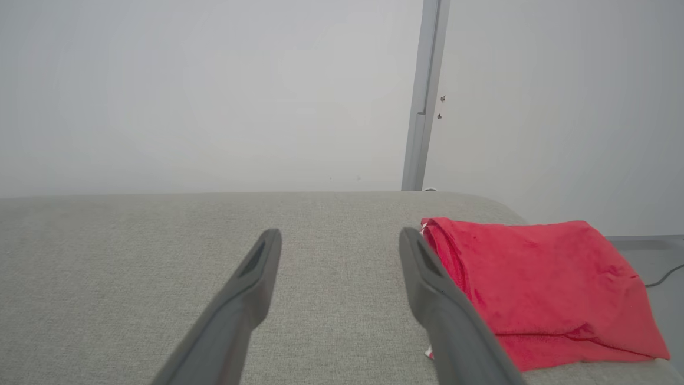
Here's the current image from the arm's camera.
Q1. Give an estimate of the distance between the garment at column 535, row 281 and the surface at column 399, row 220. Roughly is fine.
A1. Roughly 175 mm.

Q2. Give an estimate of the distance between the surface at column 247, row 148 and the surface at column 272, row 26. Roughly is fine.
A2. Roughly 244 mm.

Q3. Give an estimate of the distance between the surface at column 32, row 291 and the surface at column 441, row 129. Roughly is fine.
A3. Roughly 738 mm.

